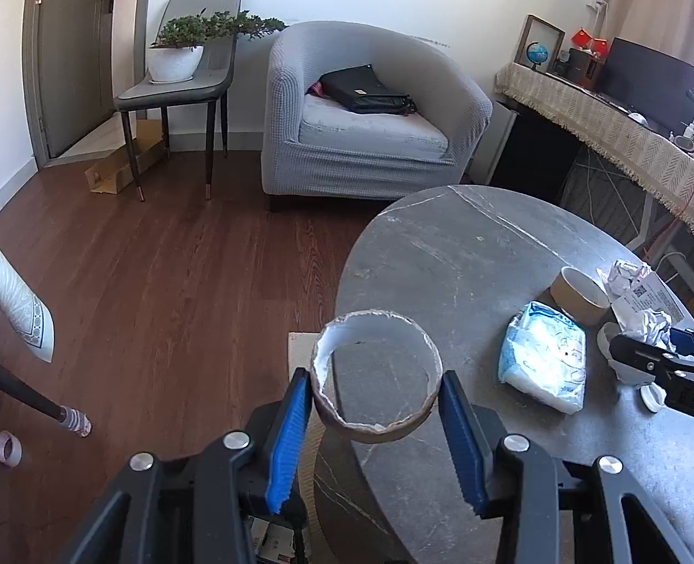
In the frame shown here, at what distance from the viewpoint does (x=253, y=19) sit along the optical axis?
3.127 ft

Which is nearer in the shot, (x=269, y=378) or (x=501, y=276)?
(x=501, y=276)

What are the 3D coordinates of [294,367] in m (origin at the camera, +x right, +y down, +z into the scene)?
(-0.123, 0.194, 0.747)

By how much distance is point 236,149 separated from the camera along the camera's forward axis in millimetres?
1513

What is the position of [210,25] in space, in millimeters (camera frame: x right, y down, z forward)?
(-504, -904, 854)

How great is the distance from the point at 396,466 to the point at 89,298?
1017mm

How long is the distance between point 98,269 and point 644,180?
5.647ft

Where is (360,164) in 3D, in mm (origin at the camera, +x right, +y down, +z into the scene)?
(38, -366, 1000)

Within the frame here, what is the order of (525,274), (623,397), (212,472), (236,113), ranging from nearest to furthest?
(212,472) < (623,397) < (525,274) < (236,113)

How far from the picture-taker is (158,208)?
1.110m

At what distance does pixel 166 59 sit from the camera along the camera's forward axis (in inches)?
33.85

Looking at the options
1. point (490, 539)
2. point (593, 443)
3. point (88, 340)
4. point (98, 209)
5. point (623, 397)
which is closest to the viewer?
point (490, 539)

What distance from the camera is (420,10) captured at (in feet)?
3.643

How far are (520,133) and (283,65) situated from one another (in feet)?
3.686

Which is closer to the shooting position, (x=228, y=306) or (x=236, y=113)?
(x=228, y=306)

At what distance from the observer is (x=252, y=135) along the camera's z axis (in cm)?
147.4

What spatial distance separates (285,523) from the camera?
0.491 m

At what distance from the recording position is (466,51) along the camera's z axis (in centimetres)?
125.8

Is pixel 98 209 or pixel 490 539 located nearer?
pixel 490 539

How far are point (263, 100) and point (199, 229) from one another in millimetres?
735

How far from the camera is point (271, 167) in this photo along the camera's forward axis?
38.60 inches
